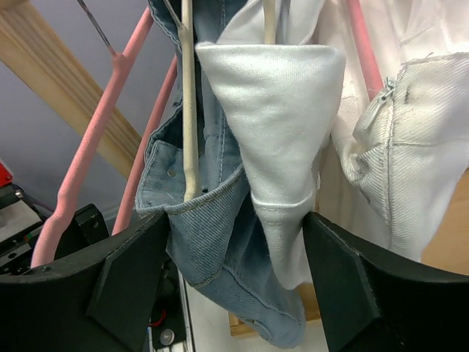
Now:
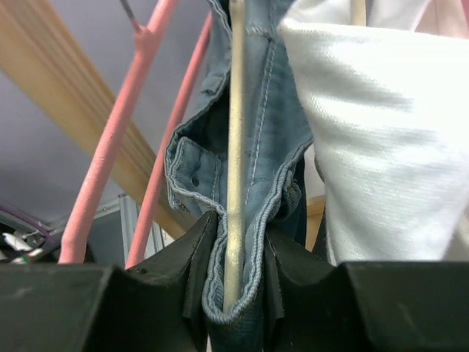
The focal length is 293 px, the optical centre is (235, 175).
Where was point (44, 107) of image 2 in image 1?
[52, 106]
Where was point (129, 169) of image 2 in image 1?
[120, 153]
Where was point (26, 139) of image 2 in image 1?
[59, 144]
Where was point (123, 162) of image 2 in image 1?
[114, 148]
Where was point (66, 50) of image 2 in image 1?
[67, 67]
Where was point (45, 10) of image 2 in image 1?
[52, 41]
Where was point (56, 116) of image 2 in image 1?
[61, 113]
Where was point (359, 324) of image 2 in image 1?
on the gripper
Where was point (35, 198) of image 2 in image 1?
hidden
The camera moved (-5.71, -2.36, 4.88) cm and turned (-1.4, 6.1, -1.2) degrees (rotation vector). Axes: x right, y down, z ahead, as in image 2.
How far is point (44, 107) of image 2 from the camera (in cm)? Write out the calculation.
In image 1: (52, 106)
Lens distortion: small
Corrected for the turn = (52, 106) rotated by (1.4, -6.1, 1.2) degrees = (6, 88)
Disparity in x = 6 - 44 = -38 px
Pixels from centre = 6 - 235 = -229 px
Depth = (focal length * move right - pixels from centre * move ahead) / disparity = (293 * (-5.71) - (-229) * 4.88) / (-38) = (-1673.03 - (-1117.52)) / (-38) = -555.51 / (-38) = 14.6 cm
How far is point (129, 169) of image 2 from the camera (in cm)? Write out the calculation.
In image 1: (120, 153)
Lens distortion: small
Corrected for the turn = (120, 153) rotated by (1.4, -6.1, 1.2) degrees = (83, 142)
Disparity in x = 83 - 129 = -46 px
Pixels from centre = 83 - 235 = -152 px
Depth = (focal length * move right - pixels from centre * move ahead) / disparity = (293 * (-5.71) - (-152) * 4.88) / (-46) = (-1673.03 - (-741.76)) / (-46) = -931.27 / (-46) = 20.2 cm
